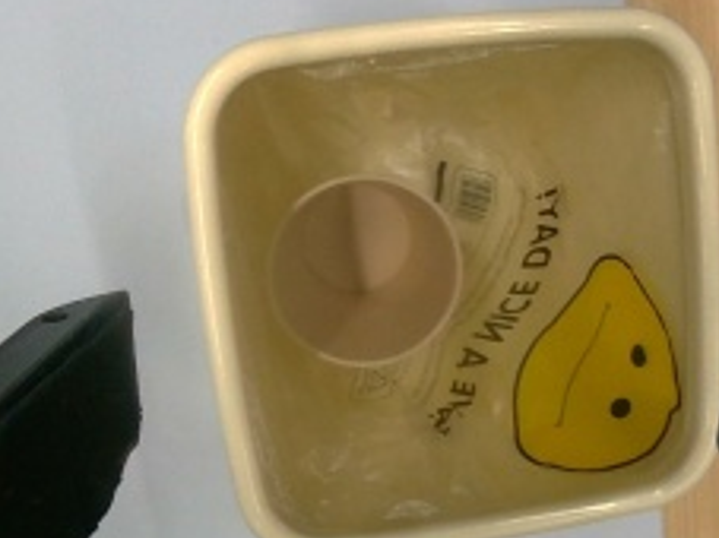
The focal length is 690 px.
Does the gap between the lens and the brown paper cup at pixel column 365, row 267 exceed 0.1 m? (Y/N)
Y

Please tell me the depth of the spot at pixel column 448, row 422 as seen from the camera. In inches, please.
About 11.3 in

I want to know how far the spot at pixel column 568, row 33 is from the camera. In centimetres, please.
About 20.0 cm

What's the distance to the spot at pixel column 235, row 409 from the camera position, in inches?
About 7.8 in

